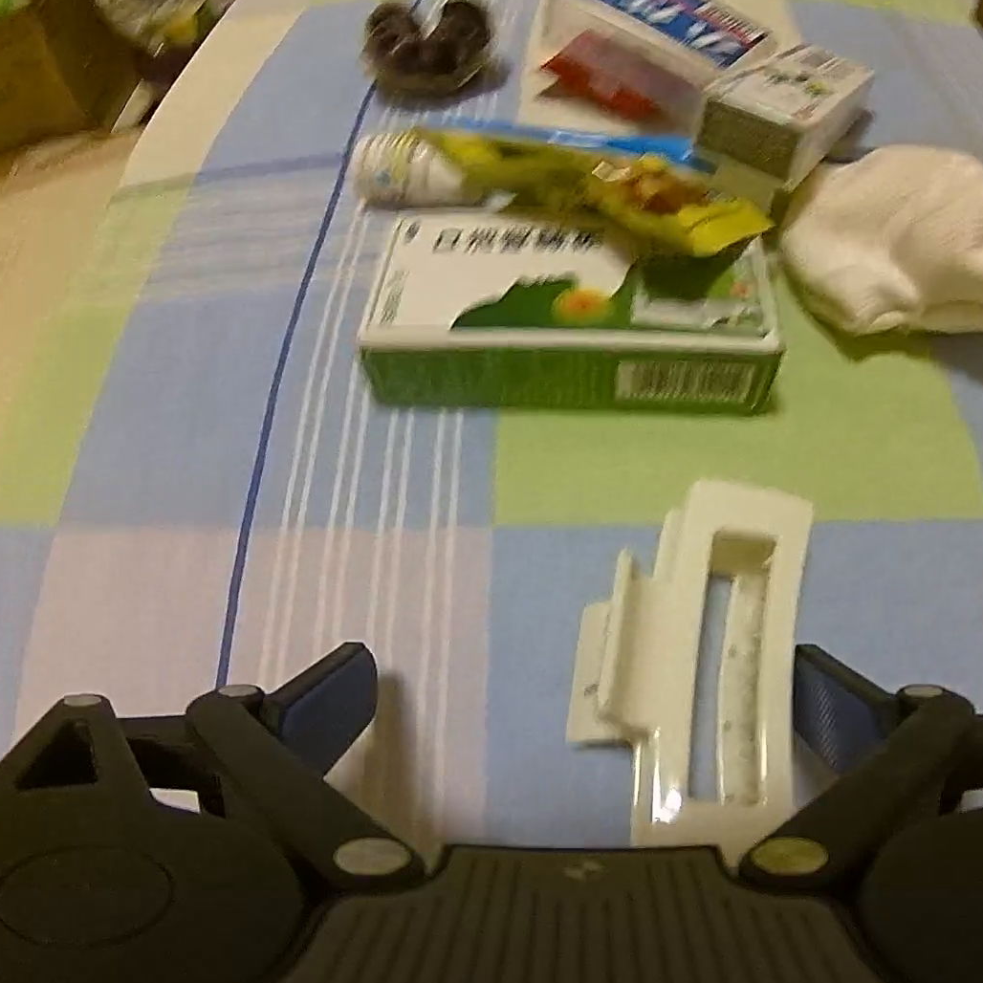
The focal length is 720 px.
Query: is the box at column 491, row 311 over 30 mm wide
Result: yes
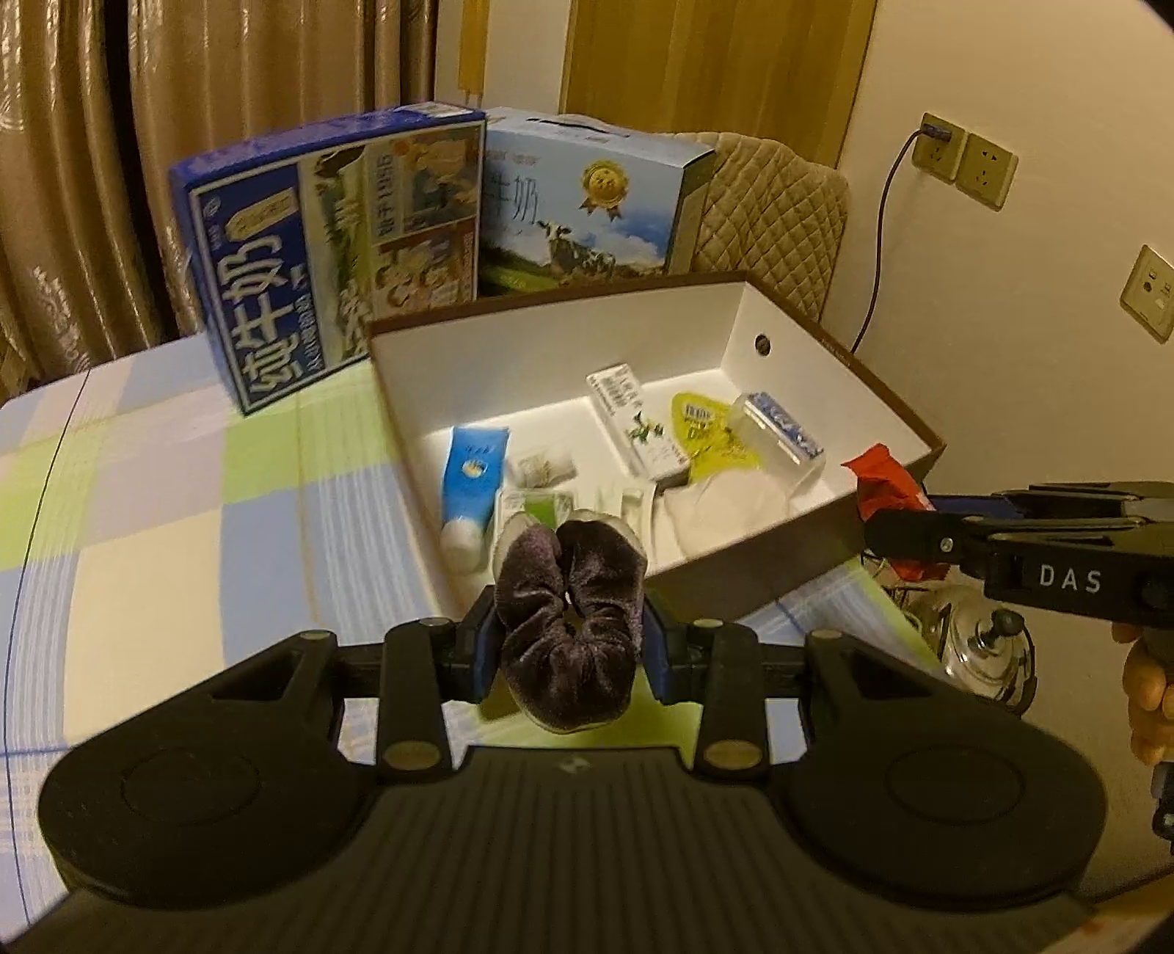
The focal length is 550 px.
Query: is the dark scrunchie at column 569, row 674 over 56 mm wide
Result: no
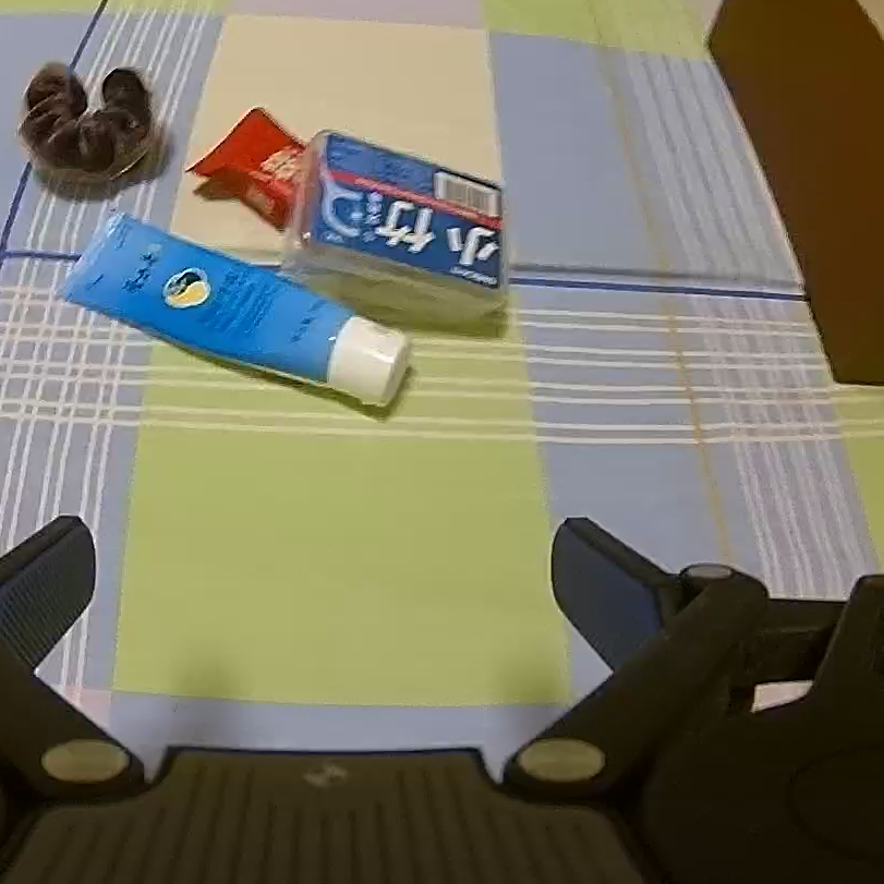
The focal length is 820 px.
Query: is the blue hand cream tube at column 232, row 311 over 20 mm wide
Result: yes
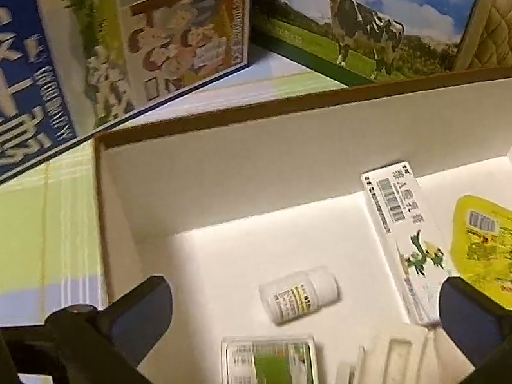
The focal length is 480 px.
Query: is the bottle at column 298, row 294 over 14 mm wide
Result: yes
